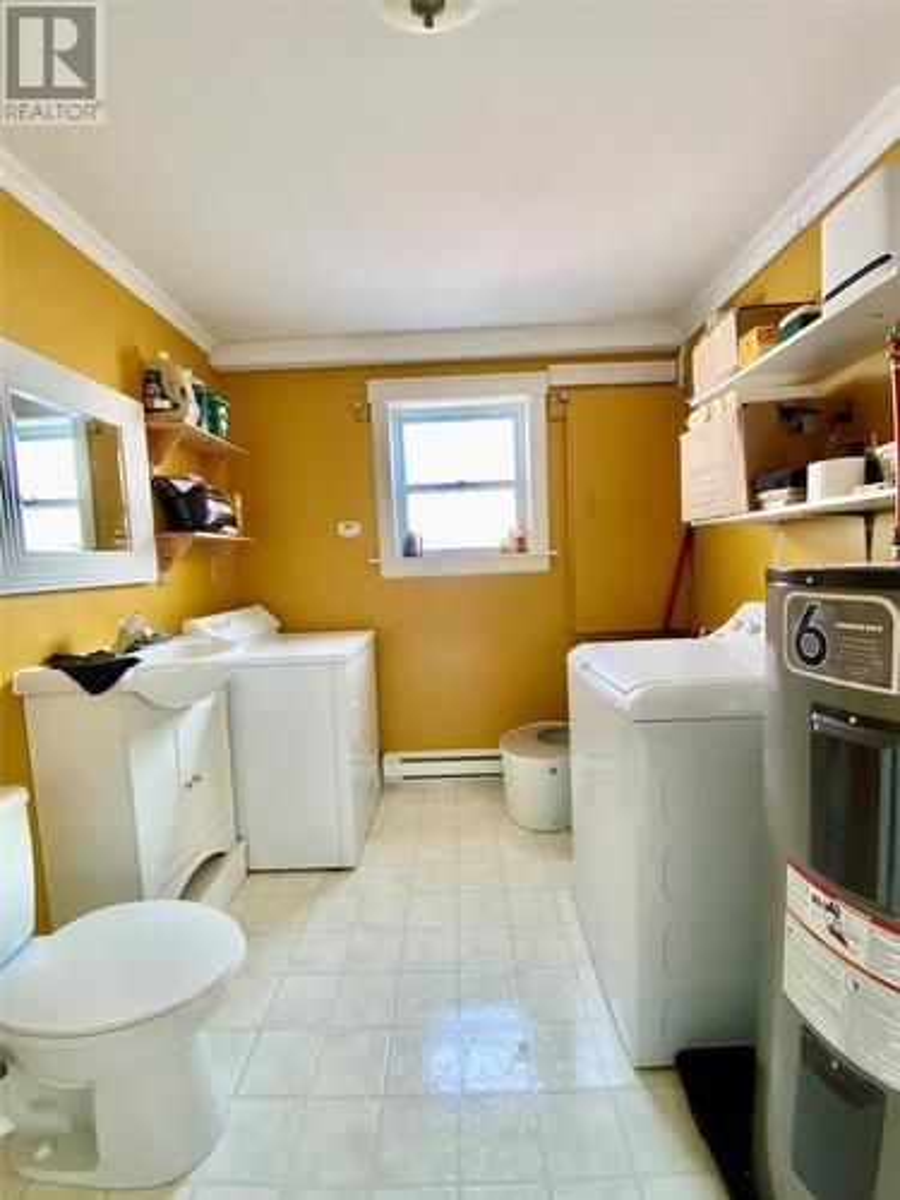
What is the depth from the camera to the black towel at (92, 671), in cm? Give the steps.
Edge pixels: (44, 663), (139, 663)
True size across the line of sight ~ 24.8 cm
Size in pixels = 139 - 44 = 95 px
Focal length ~ 540 px
Depth = focal length * true size / size in pixels = 540 * 24.8 / 95 = 141.0 cm
